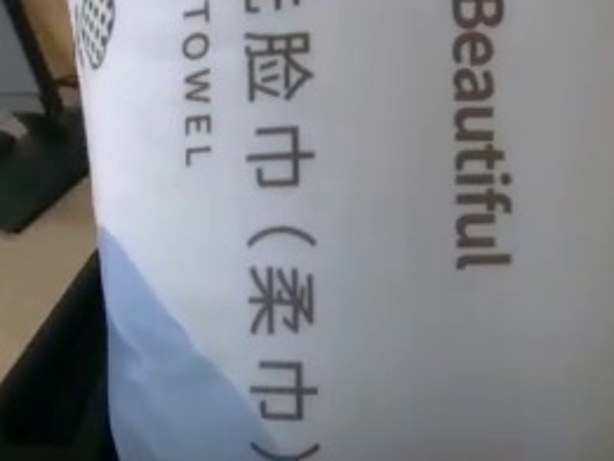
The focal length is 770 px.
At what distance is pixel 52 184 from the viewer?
74.8 cm

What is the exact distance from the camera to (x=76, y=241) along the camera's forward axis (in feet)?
2.15

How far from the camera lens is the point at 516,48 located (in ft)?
0.22

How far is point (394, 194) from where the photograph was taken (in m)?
0.07

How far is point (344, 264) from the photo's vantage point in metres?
0.07

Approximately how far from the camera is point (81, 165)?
75.3 cm

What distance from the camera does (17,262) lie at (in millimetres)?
673

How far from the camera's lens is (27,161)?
0.84 m
